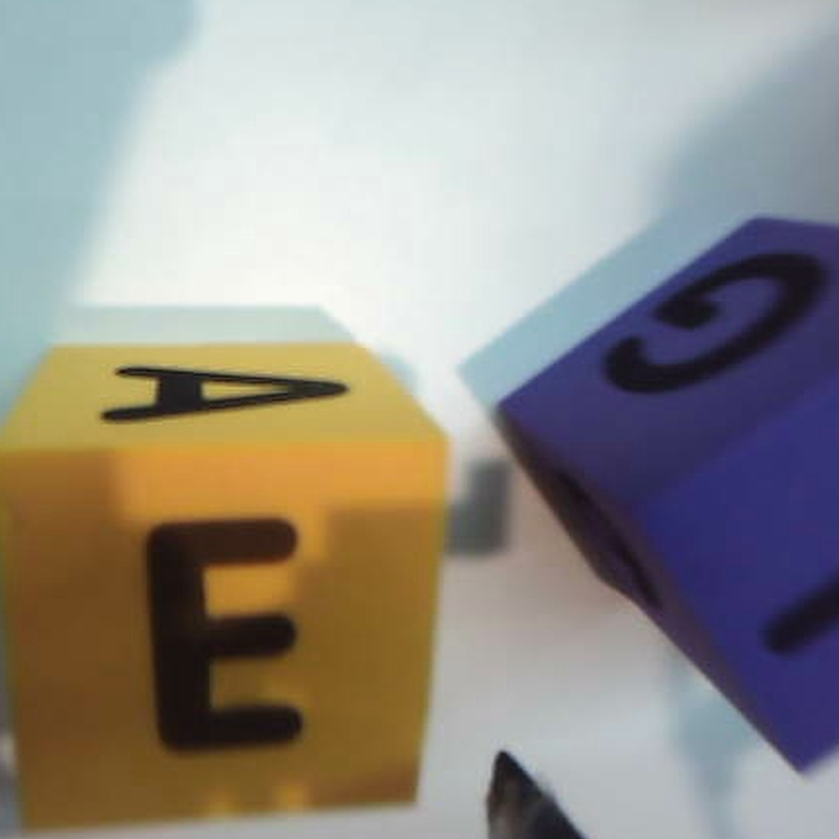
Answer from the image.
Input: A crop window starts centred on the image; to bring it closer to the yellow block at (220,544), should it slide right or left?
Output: left
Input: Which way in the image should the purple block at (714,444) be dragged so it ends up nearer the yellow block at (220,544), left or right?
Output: left
